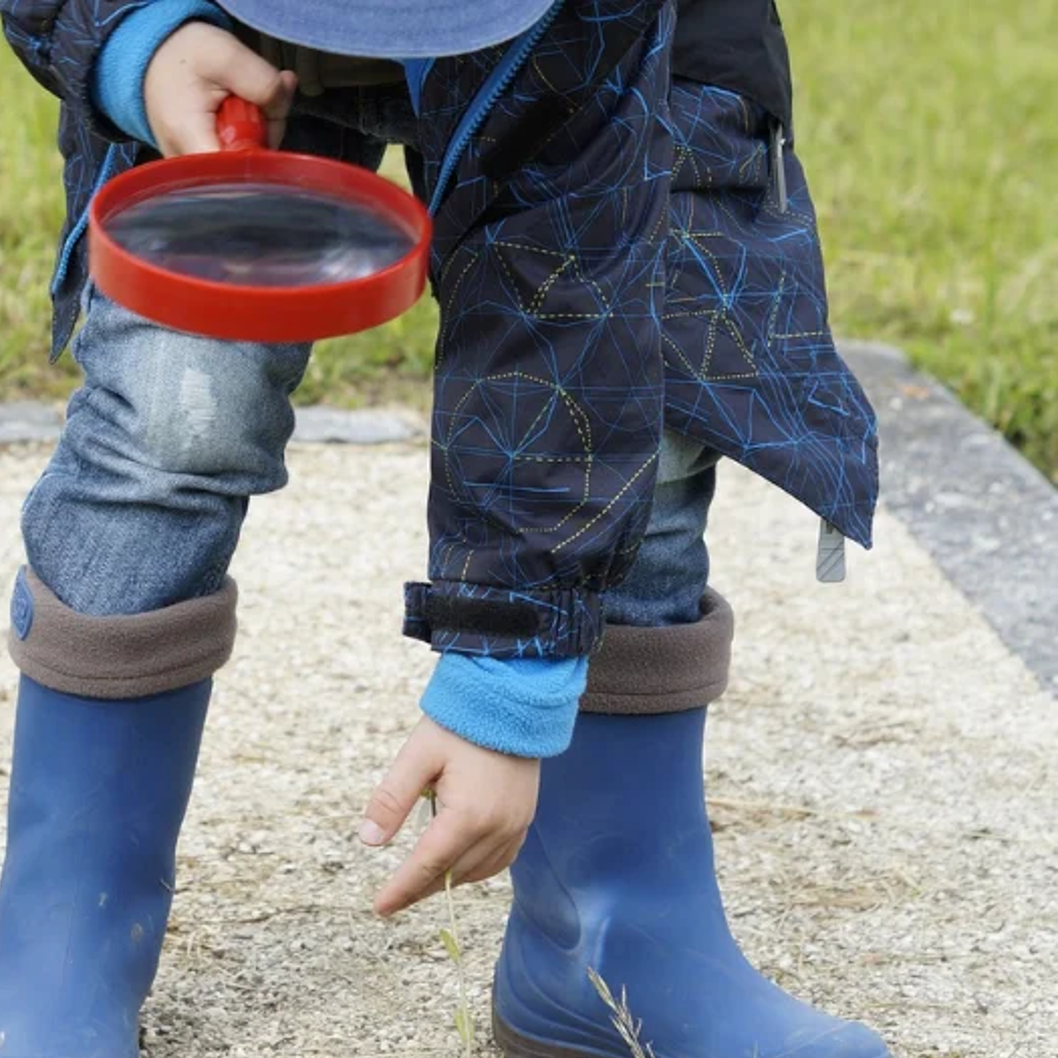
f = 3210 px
> Which is of larger size, the brown fleece boot cuff at (119, 643) or the magnifying glass lens?
The bigger of the two, the brown fleece boot cuff at (119, 643) or the magnifying glass lens, is the magnifying glass lens.
> What's the spatial distance between the shirt cuff at (506, 702) and the brown fleece boot cuff at (119, 643)?
A string stretched from the shirt cuff at (506, 702) to the brown fleece boot cuff at (119, 643) would measure 0.6 ft.
> How far is the magnifying glass lens from me, looking through this camera?
Seen from the camera, the magnifying glass lens lies at a depth of 4.3 ft.
> Measure the shirt cuff at (506, 702) for me, longest side.
Physically, the shirt cuff at (506, 702) is about 0.2 ft in length.
